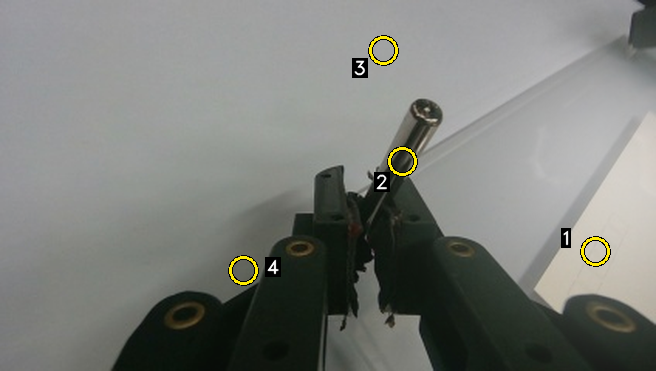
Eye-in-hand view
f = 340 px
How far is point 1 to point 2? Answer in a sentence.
The distance is about 13.0cm.
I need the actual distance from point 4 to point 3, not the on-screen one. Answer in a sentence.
I get 14.6cm.
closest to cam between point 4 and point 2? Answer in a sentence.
Point 2 is closer to the camera.
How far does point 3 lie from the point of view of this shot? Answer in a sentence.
I'd say 19.1cm.
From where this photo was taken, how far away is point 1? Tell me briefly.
About 14.8cm.
